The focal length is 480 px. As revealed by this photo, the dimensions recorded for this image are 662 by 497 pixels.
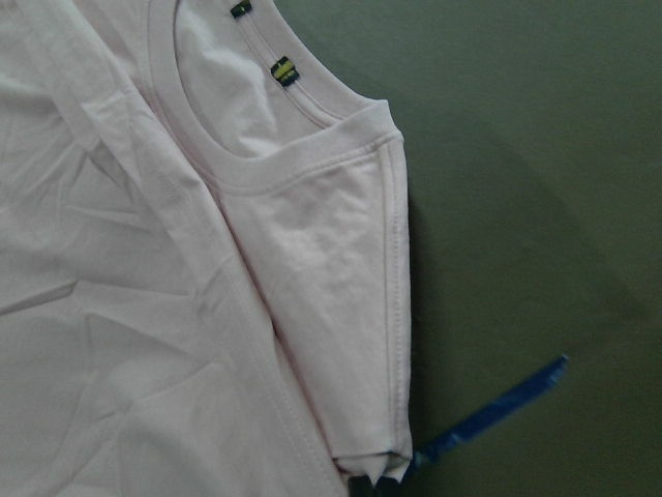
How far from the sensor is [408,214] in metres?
0.249

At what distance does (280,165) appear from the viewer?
0.259 m

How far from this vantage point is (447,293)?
243mm

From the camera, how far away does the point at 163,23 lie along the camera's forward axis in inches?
10.93

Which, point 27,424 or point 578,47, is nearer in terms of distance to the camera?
point 578,47

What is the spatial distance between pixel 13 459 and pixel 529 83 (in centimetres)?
34.8

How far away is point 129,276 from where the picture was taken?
0.267 metres

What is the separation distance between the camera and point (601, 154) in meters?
0.238

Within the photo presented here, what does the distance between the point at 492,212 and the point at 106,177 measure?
21.3cm

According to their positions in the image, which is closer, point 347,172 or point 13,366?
point 347,172

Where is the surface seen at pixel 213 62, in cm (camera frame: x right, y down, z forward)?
(-6.7, -10.4, 27.1)

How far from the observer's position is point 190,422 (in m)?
0.252

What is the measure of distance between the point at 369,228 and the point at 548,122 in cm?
10.6

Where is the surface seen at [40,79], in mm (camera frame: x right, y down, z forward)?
(-175, -101, 287)

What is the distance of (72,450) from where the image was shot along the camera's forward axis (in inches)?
10.36

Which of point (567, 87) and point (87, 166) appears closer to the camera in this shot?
point (567, 87)

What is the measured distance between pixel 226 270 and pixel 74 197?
0.106 meters

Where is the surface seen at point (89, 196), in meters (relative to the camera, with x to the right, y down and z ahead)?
(-0.139, -0.029, 0.273)

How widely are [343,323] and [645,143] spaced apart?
173 mm

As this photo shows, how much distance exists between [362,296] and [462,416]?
0.079 meters

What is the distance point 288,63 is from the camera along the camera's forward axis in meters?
0.265
